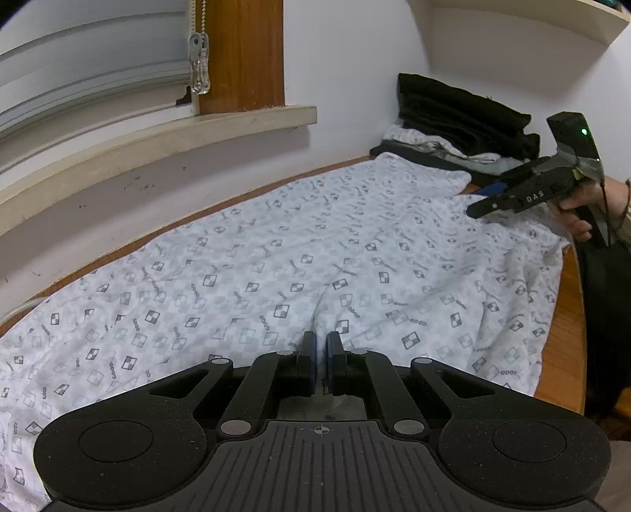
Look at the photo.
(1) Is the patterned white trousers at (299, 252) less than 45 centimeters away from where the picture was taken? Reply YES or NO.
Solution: YES
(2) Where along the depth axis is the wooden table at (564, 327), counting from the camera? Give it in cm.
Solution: 17.6 centimeters
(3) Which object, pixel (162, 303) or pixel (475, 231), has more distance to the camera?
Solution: pixel (475, 231)
